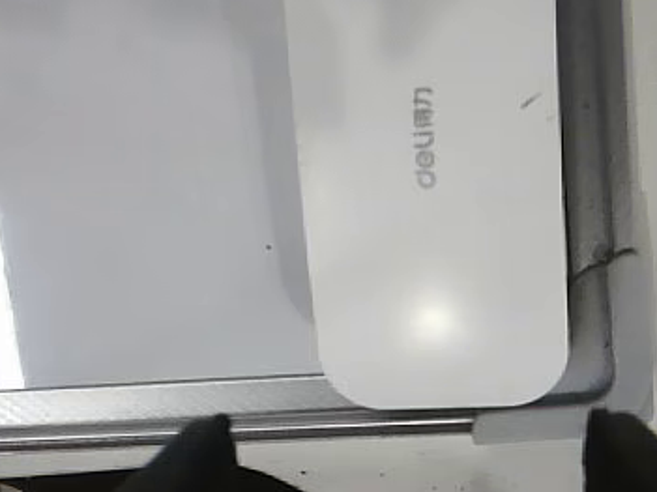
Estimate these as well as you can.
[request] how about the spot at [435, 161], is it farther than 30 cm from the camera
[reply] no
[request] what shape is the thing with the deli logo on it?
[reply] it's a long rectangle with rounded corners.
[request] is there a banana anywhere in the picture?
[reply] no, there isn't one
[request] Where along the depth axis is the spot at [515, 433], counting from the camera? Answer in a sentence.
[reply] I'd say 23.8 cm.
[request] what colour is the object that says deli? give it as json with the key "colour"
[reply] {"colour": "white"}
